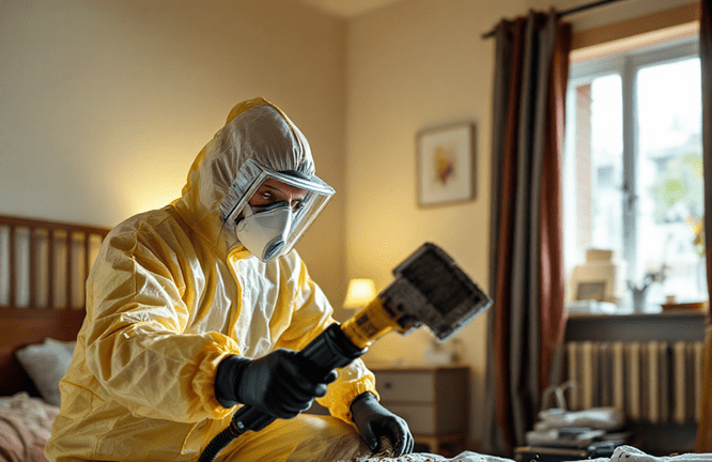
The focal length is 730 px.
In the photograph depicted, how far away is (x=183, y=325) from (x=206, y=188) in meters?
0.34

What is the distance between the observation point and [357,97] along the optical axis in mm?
5254

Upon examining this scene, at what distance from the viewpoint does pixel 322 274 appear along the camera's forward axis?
5012 millimetres

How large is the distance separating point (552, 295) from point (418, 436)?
1.08 metres

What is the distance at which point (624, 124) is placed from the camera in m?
4.10

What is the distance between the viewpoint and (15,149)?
352 cm

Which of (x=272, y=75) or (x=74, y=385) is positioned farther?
(x=272, y=75)

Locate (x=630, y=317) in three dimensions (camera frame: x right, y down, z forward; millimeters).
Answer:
(1440, 452, 3850)

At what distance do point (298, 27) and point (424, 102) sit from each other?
1021mm

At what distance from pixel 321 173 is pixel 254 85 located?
2.47 ft

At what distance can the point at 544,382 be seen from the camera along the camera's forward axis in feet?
12.9

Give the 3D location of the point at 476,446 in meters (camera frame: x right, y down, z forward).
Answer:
(0.71, 1.28, 4.36)

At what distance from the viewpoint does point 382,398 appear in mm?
4242

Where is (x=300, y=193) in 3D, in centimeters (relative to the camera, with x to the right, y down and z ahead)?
(-12, -8, 155)

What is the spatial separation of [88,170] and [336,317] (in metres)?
1.97

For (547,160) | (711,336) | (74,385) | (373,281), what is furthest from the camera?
(373,281)

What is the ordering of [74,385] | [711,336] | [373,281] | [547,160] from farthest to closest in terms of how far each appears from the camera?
[373,281], [547,160], [711,336], [74,385]

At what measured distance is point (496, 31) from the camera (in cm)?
436

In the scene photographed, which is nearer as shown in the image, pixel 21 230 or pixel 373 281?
pixel 21 230

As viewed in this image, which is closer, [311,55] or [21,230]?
[21,230]

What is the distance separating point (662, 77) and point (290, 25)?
7.84 feet

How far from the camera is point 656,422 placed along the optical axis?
3.72m

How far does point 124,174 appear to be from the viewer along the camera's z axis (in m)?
3.96
